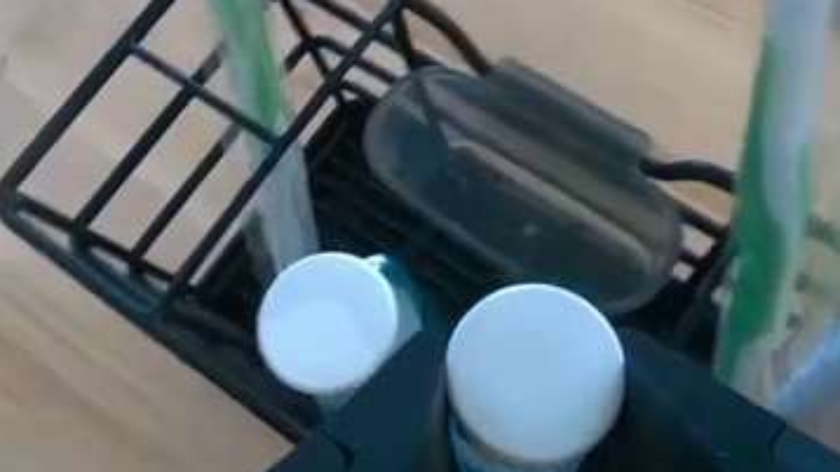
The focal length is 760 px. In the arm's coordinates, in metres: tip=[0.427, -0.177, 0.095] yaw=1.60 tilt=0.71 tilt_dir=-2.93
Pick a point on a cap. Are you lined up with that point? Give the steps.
Cap: at (524, 435)
Spot straight below the gripper: (537, 355)
Error right in the picture ≈ 0.000 m
Error up in the picture ≈ -0.012 m
Picture right, in the arm's axes = (cos(yaw), sin(yaw)) = (cos(1.60), sin(1.60)) = (-0.029, 1.000)
Picture up, in the arm's axes = (-sin(yaw), cos(yaw)) = (-1.000, -0.029)
Move = error right · picture right + error up · picture up = 0.000 · (-0.029, 1.000) + (-0.012) · (-1.000, -0.029) = (0.012, 0.000) m
Target = tip + move = (0.427, -0.177) + (0.012, 0.000) = (0.439, -0.177) m
Length of the move = √(0.012² + 0.000²) = 0.012 m
Lined up (within 0.02 m)? 0.012 < 0.02, so yes
